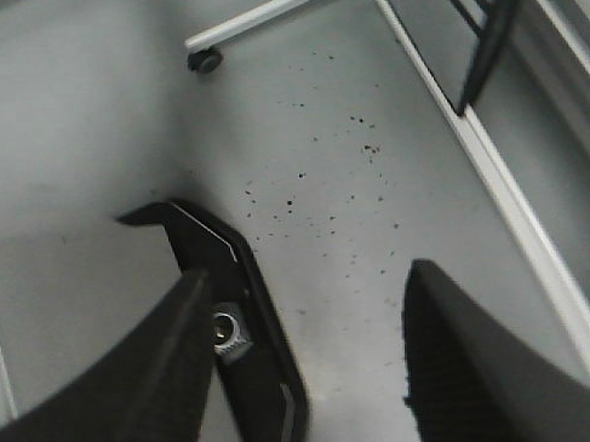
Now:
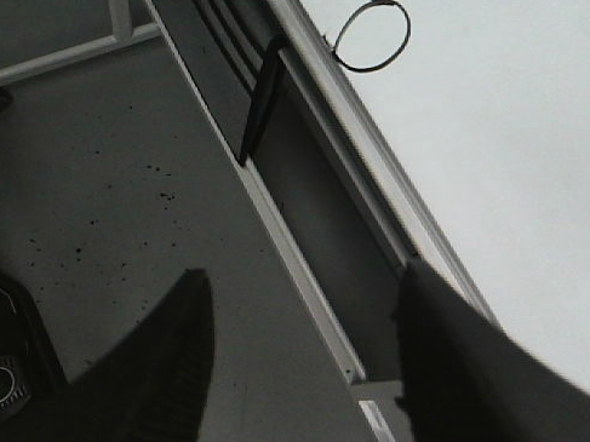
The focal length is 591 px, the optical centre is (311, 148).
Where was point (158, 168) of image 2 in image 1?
[360, 120]
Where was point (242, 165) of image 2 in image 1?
[460, 115]
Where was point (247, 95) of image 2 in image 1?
[470, 29]
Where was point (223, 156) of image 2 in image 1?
[434, 105]
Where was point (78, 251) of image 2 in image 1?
[289, 203]
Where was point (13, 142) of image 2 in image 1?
[226, 98]
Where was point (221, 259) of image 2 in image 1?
[430, 215]
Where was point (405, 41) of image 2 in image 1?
out of view
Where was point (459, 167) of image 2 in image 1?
out of view
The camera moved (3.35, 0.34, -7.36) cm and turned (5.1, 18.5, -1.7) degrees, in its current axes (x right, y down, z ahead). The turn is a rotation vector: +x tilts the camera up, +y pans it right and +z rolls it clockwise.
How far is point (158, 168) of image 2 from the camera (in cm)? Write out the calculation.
In image 1: (360, 120)
Lens distortion: small
Without the rotation = (360, 120) rotated by (-5.1, -18.5, 1.7) degrees = (166, 172)
Parallax in x = 166 - 158 = 8 px, too small to triangulate
Estimated depth ≈ 116.2 cm
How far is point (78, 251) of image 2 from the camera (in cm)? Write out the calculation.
In image 1: (289, 203)
Lens distortion: small
Without the rotation = (289, 203) rotated by (-5.1, -18.5, 1.7) degrees = (84, 259)
Parallax in y = 259 - 251 = 8 px, too small to triangulate
Estimated depth ≈ 106.9 cm
